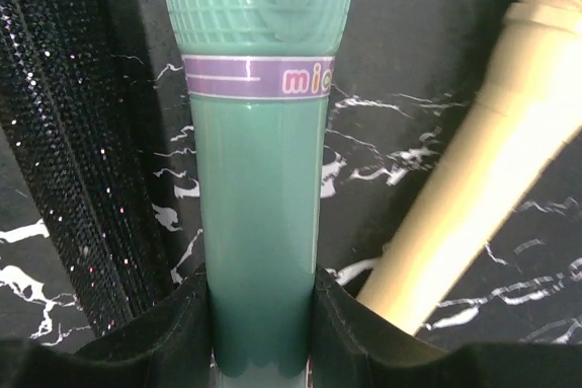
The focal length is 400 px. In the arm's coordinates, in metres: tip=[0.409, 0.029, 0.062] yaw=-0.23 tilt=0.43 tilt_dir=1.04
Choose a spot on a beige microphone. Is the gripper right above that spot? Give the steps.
Beige microphone: at (532, 102)
Where the gripper would land: (262, 271)
Gap right in the image: about 0.096 m
Gap up in the image: about 0.059 m
Image right, in the arm's axes = (cos(yaw), sin(yaw)) = (cos(-0.23), sin(-0.23)) = (0.974, -0.228)
Image up, in the arm's axes = (-sin(yaw), cos(yaw)) = (0.228, 0.974)
Move = gap right * image right + gap up * image up = 0.096 * (0.974, -0.228) + 0.059 * (0.228, 0.974) = (0.107, 0.036) m
New position = tip + move = (0.409, 0.029) + (0.107, 0.036) = (0.516, 0.065) m
Length of the move = sqrt(0.107^2 + 0.036^2) = 0.113 m
Lined up (within 0.02 m)? 0.113 >= 0.02, so no
